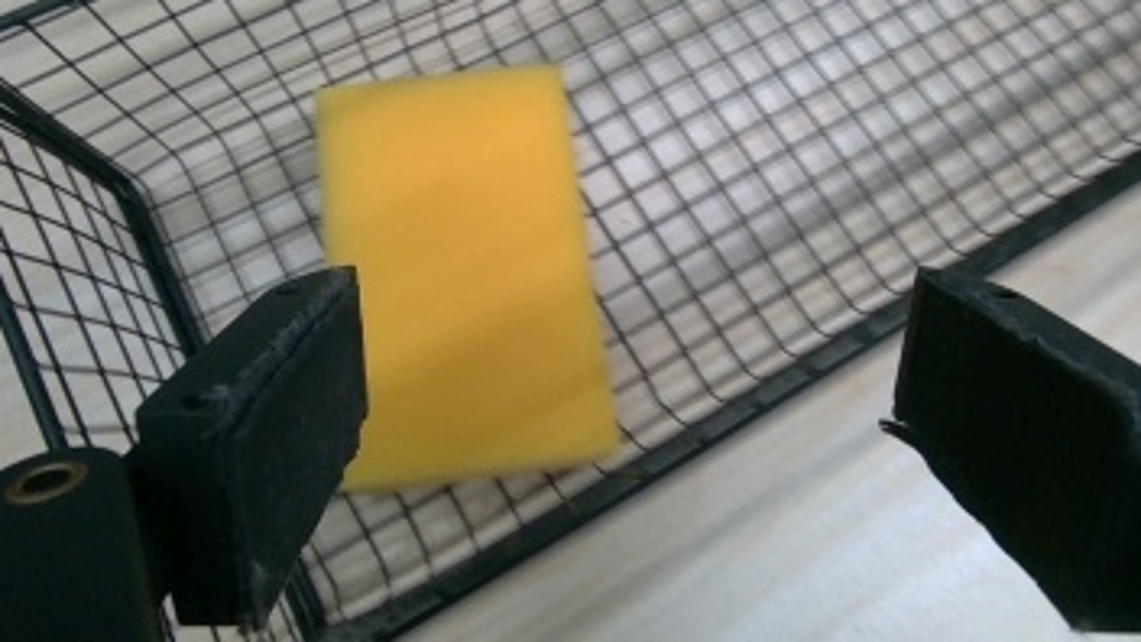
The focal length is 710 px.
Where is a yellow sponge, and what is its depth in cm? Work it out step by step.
Location: (452, 222)
Edges: (441, 79), (483, 476)
Size in the image = √((483 - 441)² + (476 - 79)²) = 399 px
True size ≈ 10.5 cm
Depth = focal length · true size / size in the image = 710 · 10.5 / 399 = 18.7 cm
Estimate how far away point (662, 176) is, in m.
0.23
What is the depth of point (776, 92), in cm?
23.4
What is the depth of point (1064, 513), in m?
0.07
